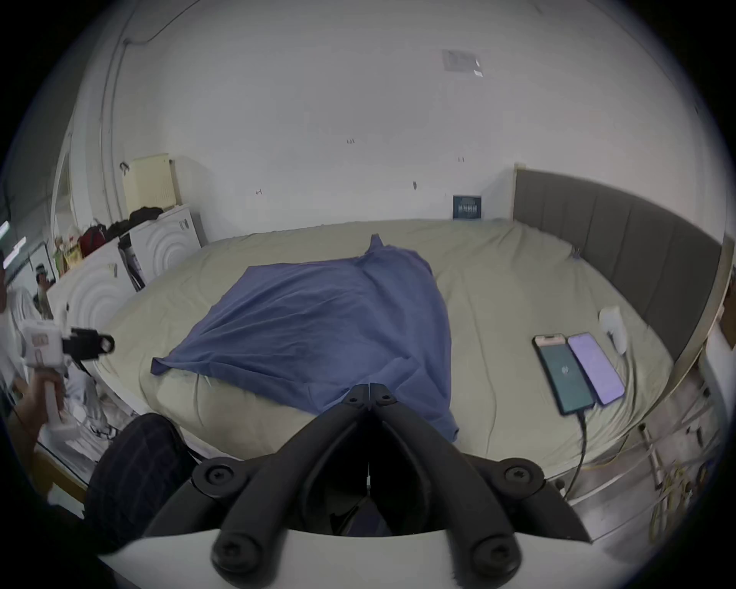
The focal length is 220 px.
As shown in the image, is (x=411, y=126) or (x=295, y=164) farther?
(x=295, y=164)

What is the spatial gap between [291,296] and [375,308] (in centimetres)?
21.9

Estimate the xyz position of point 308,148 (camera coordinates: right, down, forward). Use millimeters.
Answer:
(-355, -861, 1070)

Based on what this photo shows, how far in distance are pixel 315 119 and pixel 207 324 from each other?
1208 mm

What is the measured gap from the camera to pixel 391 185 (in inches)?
45.36

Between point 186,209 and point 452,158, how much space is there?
1839 millimetres

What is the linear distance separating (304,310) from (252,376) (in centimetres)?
19.1

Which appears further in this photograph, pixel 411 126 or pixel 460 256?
pixel 411 126

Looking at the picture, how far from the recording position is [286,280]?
0.593m

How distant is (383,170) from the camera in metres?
1.110

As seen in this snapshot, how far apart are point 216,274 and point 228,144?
3.419 feet

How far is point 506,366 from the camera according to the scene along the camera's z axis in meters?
0.302

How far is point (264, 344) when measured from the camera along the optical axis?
1.281ft

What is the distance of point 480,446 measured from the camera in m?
0.208

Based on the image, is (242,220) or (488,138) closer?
(488,138)

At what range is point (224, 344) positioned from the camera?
15.55 inches

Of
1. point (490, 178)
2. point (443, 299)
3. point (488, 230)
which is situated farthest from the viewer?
point (490, 178)

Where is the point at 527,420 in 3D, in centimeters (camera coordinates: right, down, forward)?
(22.2, 17.5, 21.5)

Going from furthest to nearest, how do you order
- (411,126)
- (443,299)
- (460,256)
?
(411,126)
(460,256)
(443,299)

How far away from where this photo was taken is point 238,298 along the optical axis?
0.556m

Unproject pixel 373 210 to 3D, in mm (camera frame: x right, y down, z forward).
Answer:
(35, -506, 1242)

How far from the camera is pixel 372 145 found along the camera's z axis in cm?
103.9

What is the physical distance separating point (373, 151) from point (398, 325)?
42.49 inches
